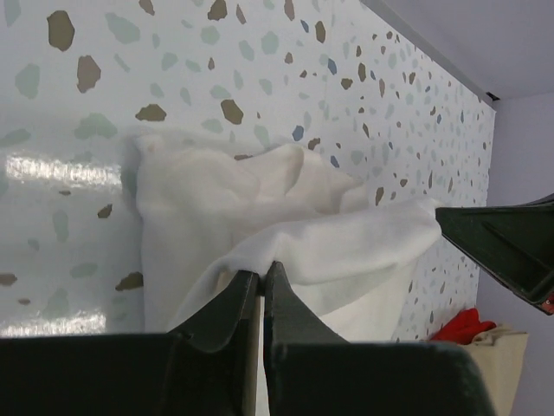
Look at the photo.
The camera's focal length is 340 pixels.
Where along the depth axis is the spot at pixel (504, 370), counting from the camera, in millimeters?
504 millimeters

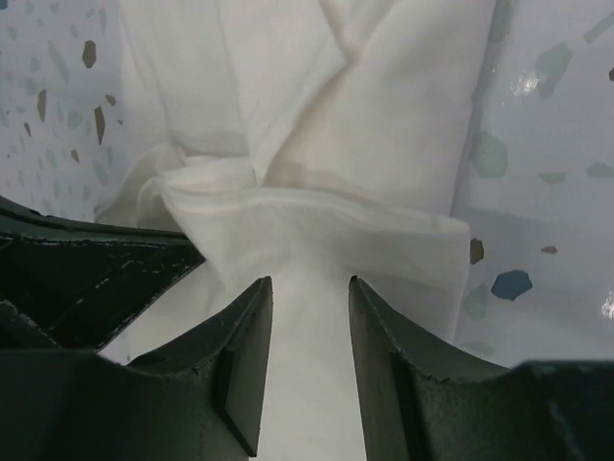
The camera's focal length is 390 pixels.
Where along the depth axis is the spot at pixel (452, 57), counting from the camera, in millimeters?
136 millimeters

